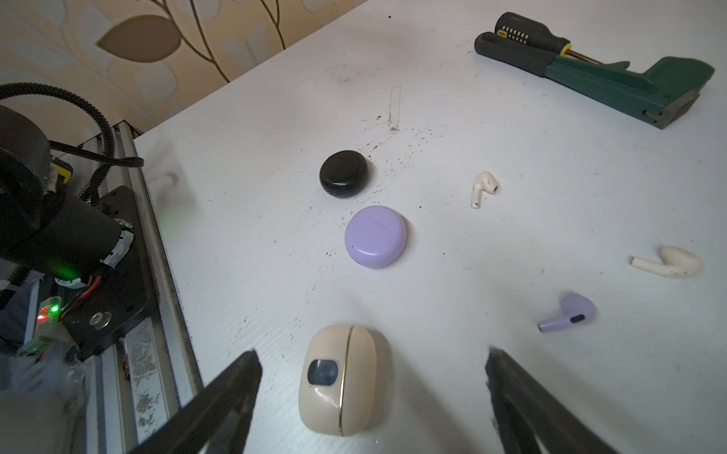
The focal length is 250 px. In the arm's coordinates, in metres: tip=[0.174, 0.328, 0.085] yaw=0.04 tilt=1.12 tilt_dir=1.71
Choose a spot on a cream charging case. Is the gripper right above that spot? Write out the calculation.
Cream charging case: pixel (338, 377)
Where the gripper would land: (396, 391)
Error right in the picture ≈ -0.029 m
Error up in the picture ≈ 0.004 m
Picture right, in the arm's axes = (cos(yaw), sin(yaw)) = (cos(0.04), sin(0.04)) = (0.999, 0.040)
Picture up, in the arm's axes = (-sin(yaw), cos(yaw)) = (-0.040, 0.999)
Move = error right × picture right + error up × picture up = -0.029 × (0.999, 0.040) + 0.004 × (-0.040, 0.999) = (-0.029, 0.003) m
New position = tip + move = (0.174, 0.328) + (-0.029, 0.003) = (0.145, 0.331) m
Distance to move = √((-0.029)² + 0.003²) = 0.029 m
Lined up (within 0.02 m)? 0.029 ≥ 0.02, so no
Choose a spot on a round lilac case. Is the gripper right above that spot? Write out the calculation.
Round lilac case: pixel (375, 235)
Where the gripper would land: (396, 391)
Error right in the picture ≈ -0.007 m
Error up in the picture ≈ 0.092 m
Picture right, in the arm's axes = (cos(yaw), sin(yaw)) = (cos(0.04), sin(0.04)) = (0.999, 0.040)
Picture up, in the arm's axes = (-sin(yaw), cos(yaw)) = (-0.040, 0.999)
Move = error right × picture right + error up × picture up = -0.007 × (0.999, 0.040) + 0.092 × (-0.040, 0.999) = (-0.011, 0.092) m
New position = tip + move = (0.174, 0.328) + (-0.011, 0.092) = (0.163, 0.420) m
Distance to move = √((-0.011)² + 0.092²) = 0.093 m
Lined up (within 0.02 m)? 0.093 ≥ 0.02, so no
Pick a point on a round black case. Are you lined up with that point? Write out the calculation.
Round black case: pixel (344, 173)
Where the gripper would land: (396, 391)
Error right in the picture ≈ -0.037 m
Error up in the picture ≈ 0.163 m
Picture right, in the arm's axes = (cos(yaw), sin(yaw)) = (cos(0.04), sin(0.04)) = (0.999, 0.040)
Picture up, in the arm's axes = (-sin(yaw), cos(yaw)) = (-0.040, 0.999)
Move = error right × picture right + error up × picture up = -0.037 × (0.999, 0.040) + 0.163 × (-0.040, 0.999) = (-0.043, 0.161) m
New position = tip + move = (0.174, 0.328) + (-0.043, 0.161) = (0.131, 0.489) m
Distance to move = √((-0.043)² + 0.161²) = 0.167 m
Lined up (within 0.02 m)? 0.167 ≥ 0.02, so no
